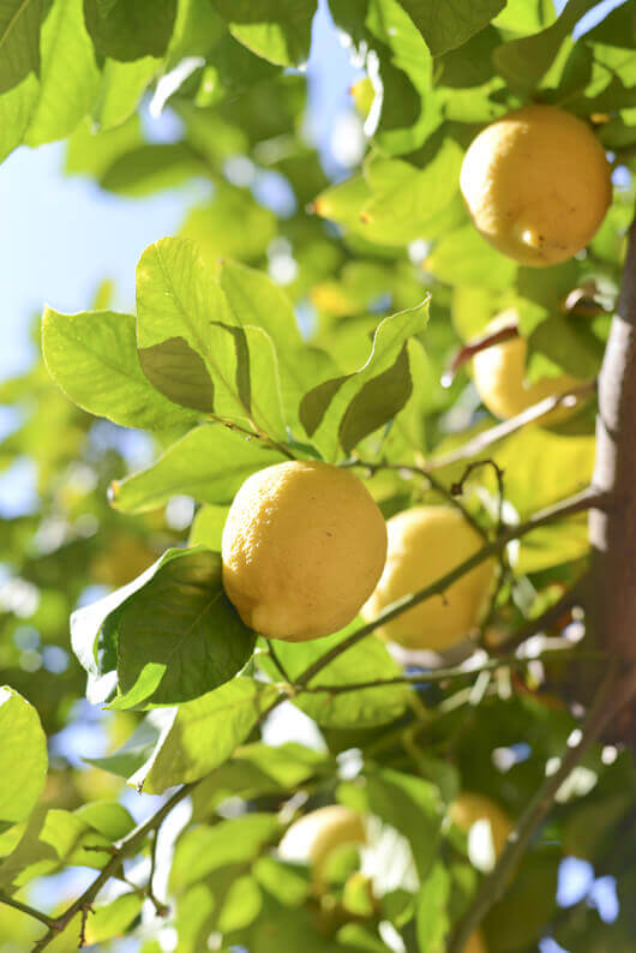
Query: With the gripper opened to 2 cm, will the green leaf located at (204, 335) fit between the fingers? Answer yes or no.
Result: No
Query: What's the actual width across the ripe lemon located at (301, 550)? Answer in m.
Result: 0.069
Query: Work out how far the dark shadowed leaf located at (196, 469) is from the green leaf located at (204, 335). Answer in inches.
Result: 2.8
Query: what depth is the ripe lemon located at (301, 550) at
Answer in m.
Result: 0.545
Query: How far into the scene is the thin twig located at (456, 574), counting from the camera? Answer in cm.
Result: 63.4
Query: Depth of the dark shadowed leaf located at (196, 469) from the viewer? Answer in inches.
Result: 24.5
